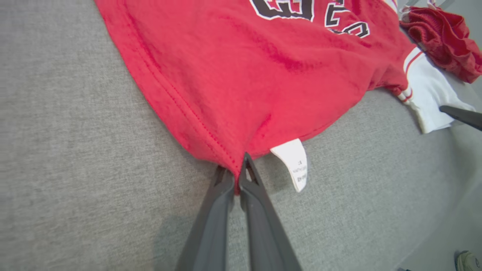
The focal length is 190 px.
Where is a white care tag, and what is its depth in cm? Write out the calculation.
Pixel: (293, 165)
Opposite edges: (284, 143), (306, 178)
Size in pixels = sqrt((306 - 284)^2 + (178 - 143)^2) = 41 px
True size: about 2.7 cm
Depth = focal length * true size / size in pixels = 190 * 2.7 / 41 = 12.5 cm
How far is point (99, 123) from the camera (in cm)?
10.4
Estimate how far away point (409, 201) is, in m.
0.177
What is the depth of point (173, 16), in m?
0.139
